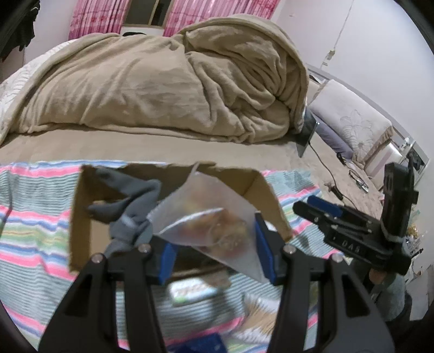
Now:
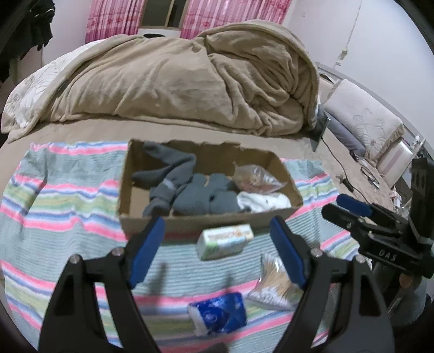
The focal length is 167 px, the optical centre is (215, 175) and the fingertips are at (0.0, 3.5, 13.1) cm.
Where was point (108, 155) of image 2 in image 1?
[68, 179]
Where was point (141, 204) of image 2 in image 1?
[102, 242]
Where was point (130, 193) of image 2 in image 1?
[90, 227]
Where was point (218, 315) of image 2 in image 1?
out of view
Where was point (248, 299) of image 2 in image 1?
[229, 337]
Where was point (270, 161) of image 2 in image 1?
[253, 182]
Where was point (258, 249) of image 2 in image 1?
[238, 289]
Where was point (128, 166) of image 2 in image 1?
[81, 197]
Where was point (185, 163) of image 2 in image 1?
[146, 194]
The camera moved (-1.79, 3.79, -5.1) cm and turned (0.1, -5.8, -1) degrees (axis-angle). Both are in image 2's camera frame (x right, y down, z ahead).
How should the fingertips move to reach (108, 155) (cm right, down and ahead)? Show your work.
In image 1: (68, 179)
Lens distortion: too large to triangulate
Depth ~ 26.2 cm
Right of the camera ~ -19.8 cm
Down from the camera ~ -3.7 cm
Offset = (right, down, depth) - fingertips = (-19.8, -3.7, 26.2) - (0.0, 3.5, 13.1) = (-19.8, -7.2, 13.1) cm
Between the fingers? no
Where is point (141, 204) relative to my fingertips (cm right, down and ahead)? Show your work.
In image 1: (102, 242)
Lens distortion: too large to triangulate
Depth ~ 22.7 cm
Right of the camera ~ -11.0 cm
Down from the camera ~ 4.2 cm
Offset = (right, down, depth) - fingertips = (-11.0, 4.2, 22.7) - (0.0, 3.5, 13.1) = (-11.0, 0.7, 9.6) cm
Between the fingers? no
